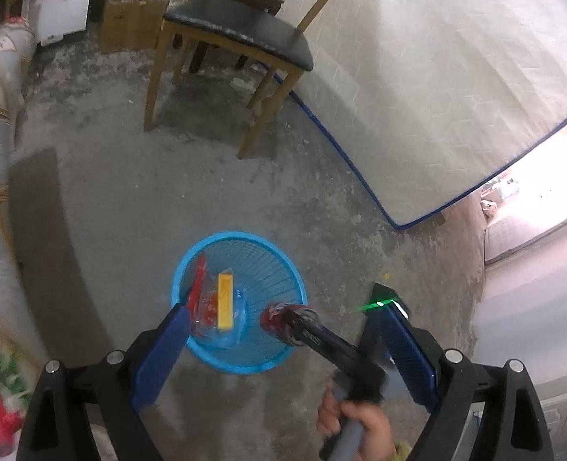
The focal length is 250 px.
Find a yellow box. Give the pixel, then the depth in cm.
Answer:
(226,306), 48.9 cm

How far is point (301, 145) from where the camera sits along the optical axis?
105.2 cm

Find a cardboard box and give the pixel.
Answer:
(133, 23)

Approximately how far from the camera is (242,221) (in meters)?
0.746

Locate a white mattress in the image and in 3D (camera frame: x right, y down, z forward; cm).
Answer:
(448, 101), at (66.2, -53.0, 75.7)

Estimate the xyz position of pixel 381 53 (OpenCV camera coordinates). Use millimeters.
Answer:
(422, -775, 834)

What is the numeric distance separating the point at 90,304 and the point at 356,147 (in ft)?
3.883

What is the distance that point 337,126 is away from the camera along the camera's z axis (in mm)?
1127

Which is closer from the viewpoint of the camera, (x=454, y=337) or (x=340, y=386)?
(x=340, y=386)

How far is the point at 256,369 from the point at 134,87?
1.026 meters

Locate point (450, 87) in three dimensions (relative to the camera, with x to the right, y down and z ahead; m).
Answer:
(0.669, -0.586, 0.723)

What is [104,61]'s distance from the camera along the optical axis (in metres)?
0.711

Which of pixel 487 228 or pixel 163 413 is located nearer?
pixel 163 413

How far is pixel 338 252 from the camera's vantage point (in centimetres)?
89.1

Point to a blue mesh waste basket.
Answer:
[239,237]

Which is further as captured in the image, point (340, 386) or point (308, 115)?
point (308, 115)

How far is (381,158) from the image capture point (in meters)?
1.054

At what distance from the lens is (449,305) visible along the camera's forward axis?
119.9 cm

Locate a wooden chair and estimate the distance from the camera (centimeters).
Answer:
[239,35], 45.2 centimeters

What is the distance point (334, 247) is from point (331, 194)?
0.241 m

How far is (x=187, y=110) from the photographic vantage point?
0.821 metres

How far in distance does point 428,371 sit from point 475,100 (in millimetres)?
1097
